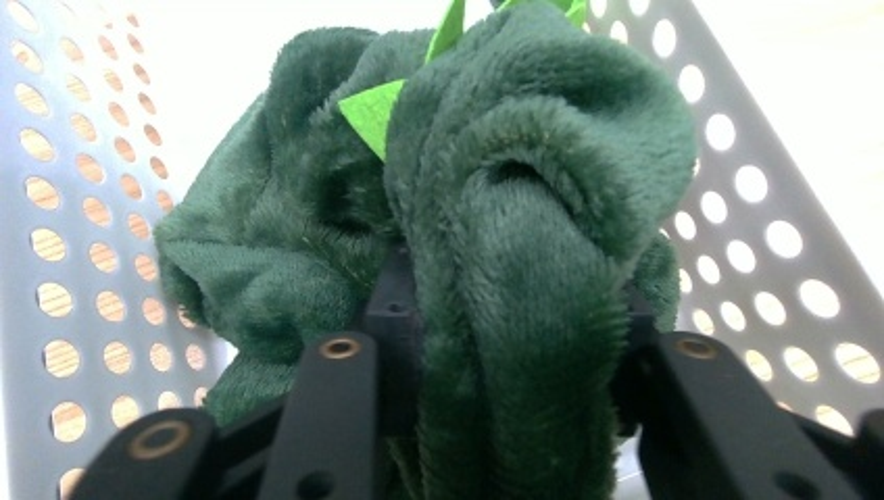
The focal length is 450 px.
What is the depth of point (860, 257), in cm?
8.5
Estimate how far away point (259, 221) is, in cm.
13.1
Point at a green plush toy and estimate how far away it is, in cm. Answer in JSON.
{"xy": [355, 169], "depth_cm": 10.3}
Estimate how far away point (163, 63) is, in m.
0.19
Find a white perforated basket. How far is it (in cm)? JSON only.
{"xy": [105, 359], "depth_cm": 11.2}
